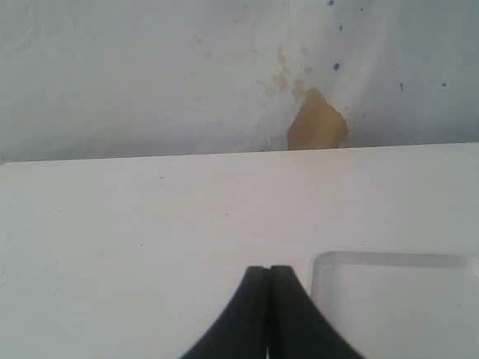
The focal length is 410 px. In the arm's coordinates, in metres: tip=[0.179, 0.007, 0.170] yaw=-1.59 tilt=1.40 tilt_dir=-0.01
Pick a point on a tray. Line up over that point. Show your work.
Tray: at (396, 263)
Going straight down, the gripper lands: below the picture
Error right in the picture ≈ 0.122 m
Error up in the picture ≈ 0.228 m
Picture right, in the arm's axes = (cos(yaw), sin(yaw)) = (cos(-1.59), sin(-1.59)) = (-0.019, -1.000)
Picture up, in the arm's axes = (-sin(yaw), cos(yaw)) = (1.000, -0.019)
Move = error right · picture right + error up · picture up = 0.122 · (-0.019, -1.000) + 0.228 · (1.000, -0.019) = (0.226, -0.126) m
Goal = tip + move = (0.179, 0.007) + (0.226, -0.126) = (0.405, -0.119) m
Distance to move = √(0.226² + (-0.126)²) = 0.259 m
Already lined up (within 0.02 m)? 0.259 ≥ 0.02, so no
